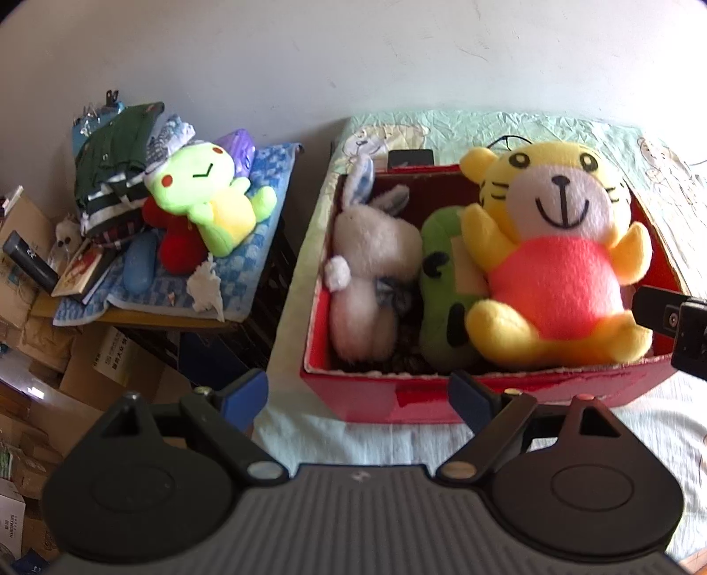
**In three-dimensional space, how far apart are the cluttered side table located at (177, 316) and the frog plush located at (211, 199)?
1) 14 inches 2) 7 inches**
2)

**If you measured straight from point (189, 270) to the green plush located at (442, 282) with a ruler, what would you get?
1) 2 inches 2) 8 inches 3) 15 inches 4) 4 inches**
3)

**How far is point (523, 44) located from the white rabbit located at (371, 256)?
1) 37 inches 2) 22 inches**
2)

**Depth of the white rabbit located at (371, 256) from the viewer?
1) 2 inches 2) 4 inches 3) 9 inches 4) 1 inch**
3)

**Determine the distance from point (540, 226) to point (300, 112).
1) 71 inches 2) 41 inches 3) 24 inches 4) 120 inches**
3)

